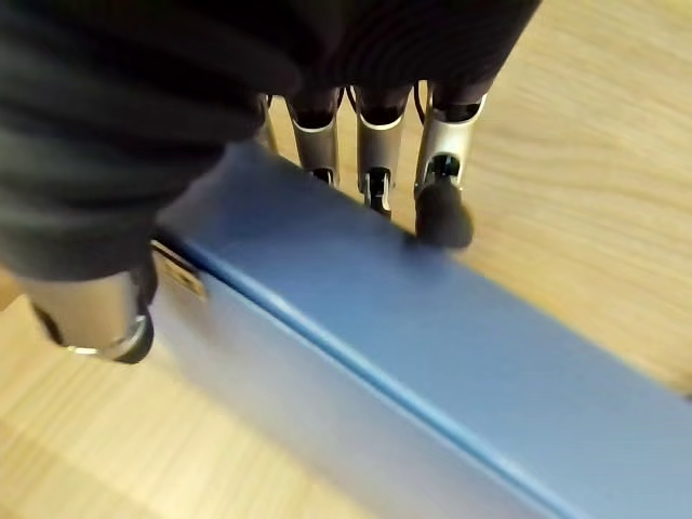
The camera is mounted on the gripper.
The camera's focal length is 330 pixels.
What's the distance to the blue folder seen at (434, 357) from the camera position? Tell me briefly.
Somewhere near 86 mm.
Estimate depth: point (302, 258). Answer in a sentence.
The depth is 94 mm.
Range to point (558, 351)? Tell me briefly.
About 94 mm from the camera.
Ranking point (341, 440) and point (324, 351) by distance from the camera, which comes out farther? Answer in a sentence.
Point (341, 440), it's more distant.
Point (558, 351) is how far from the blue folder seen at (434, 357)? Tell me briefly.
About 39 mm, straight-line.
